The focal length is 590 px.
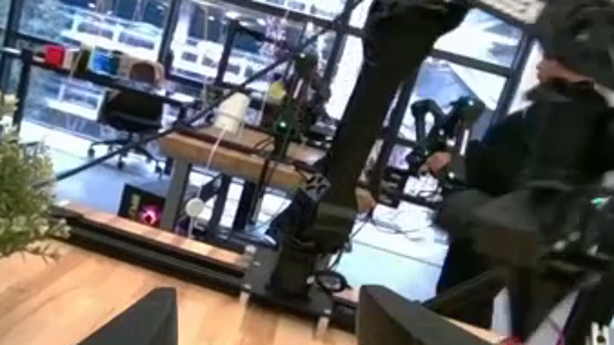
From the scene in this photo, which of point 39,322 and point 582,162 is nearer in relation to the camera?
point 582,162

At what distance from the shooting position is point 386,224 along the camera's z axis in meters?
4.025

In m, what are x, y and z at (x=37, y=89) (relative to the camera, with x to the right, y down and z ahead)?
(-1.953, -0.605, 4.068)

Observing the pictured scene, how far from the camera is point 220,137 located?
226.7 cm

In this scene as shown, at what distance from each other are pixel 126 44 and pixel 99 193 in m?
1.482

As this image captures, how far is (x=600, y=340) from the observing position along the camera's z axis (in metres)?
0.757

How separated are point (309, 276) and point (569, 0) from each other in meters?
0.451

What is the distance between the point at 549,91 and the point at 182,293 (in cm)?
47.3

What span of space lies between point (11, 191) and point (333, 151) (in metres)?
0.401

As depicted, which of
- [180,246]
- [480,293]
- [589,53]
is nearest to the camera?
[589,53]

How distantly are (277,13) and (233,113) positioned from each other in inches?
81.36

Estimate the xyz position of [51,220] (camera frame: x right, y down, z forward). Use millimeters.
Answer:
(-217, 40, 475)

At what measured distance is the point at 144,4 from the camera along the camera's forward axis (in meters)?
4.271

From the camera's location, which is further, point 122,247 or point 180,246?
point 180,246

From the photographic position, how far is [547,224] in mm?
454

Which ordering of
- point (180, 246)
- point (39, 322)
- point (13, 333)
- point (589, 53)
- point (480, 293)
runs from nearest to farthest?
point (589, 53), point (13, 333), point (39, 322), point (480, 293), point (180, 246)

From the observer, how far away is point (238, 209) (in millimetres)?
2862

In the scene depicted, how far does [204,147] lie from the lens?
2.102 m

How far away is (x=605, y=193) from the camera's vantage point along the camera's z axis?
1.632 ft

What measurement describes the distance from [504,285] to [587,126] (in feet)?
0.509

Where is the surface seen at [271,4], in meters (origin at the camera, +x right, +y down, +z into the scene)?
(-0.268, -1.183, 4.252)

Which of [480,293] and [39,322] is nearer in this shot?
[39,322]

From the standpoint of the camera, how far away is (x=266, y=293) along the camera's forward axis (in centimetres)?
77.1
